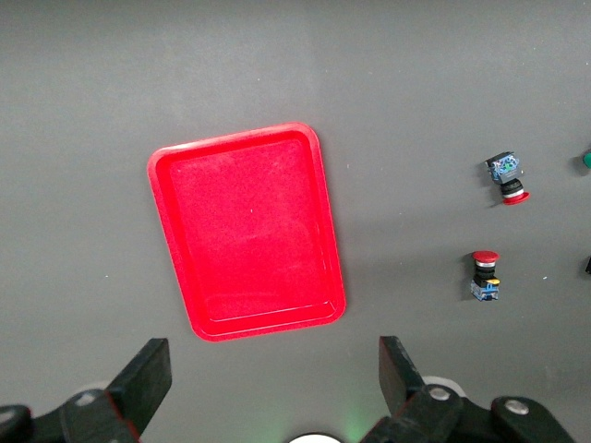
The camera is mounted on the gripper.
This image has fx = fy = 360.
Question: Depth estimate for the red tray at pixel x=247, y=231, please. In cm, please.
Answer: That's 59.7 cm.

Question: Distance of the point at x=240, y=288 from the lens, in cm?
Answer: It's roughly 62.3 cm from the lens.

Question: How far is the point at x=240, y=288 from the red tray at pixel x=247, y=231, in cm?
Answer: Roughly 10.4 cm.

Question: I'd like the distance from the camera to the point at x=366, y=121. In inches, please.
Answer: 21.8 in or so.

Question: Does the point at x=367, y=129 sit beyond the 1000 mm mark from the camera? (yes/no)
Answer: No

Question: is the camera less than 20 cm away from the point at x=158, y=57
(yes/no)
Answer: No

